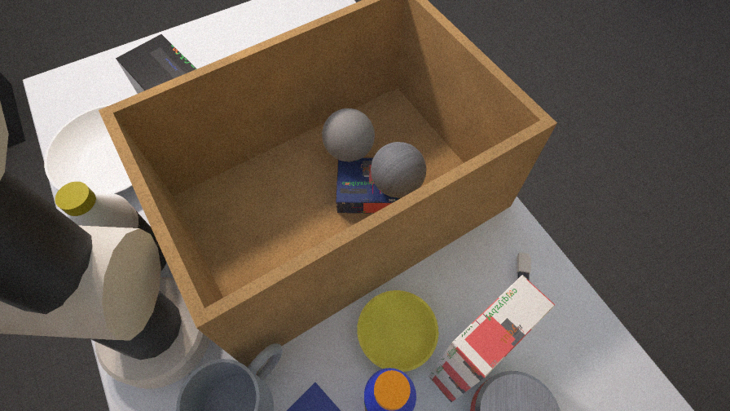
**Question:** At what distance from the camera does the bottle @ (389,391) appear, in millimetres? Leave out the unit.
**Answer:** 384

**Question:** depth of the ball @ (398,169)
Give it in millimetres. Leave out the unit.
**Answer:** 527

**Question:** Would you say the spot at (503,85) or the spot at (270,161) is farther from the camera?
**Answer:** spot at (270,161)

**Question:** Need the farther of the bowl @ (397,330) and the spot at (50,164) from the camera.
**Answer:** spot at (50,164)

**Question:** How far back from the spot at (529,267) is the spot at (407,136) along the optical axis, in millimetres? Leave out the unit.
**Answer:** 104

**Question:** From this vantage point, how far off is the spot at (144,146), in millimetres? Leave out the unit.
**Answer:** 524

